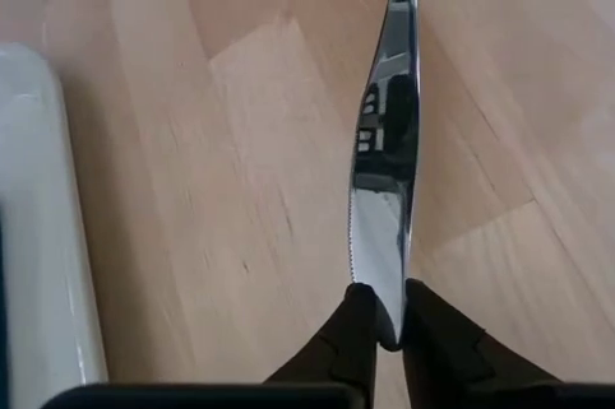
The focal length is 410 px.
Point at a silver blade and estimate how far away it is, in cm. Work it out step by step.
Location: (385, 154)
Edges: (353, 170), (415, 175)
Span in the image = sqrt((415 - 353)**2 + (175 - 170)**2) = 62 px
Physical span ~ 1.6 cm
Distance = focal length * physical span / span in the image = 410 * 1.6 / 62 = 10.6 cm
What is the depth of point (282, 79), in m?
0.182
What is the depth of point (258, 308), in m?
0.160
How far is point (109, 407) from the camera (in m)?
0.036
